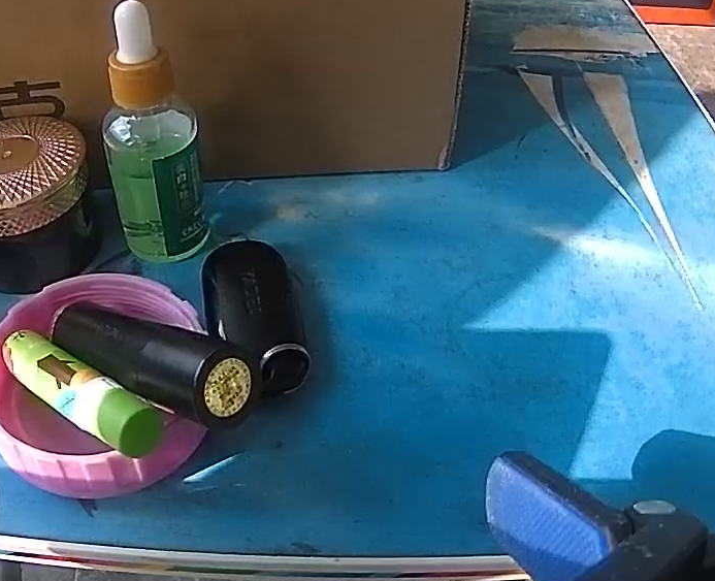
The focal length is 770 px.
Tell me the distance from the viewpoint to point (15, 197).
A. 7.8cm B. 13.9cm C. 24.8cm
C
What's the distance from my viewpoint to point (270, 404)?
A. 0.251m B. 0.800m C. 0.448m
A
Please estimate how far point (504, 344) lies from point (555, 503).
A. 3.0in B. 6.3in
B
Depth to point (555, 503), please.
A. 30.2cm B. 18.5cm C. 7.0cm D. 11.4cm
D
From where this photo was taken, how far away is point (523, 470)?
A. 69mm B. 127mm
B
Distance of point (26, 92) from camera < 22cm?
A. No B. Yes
A
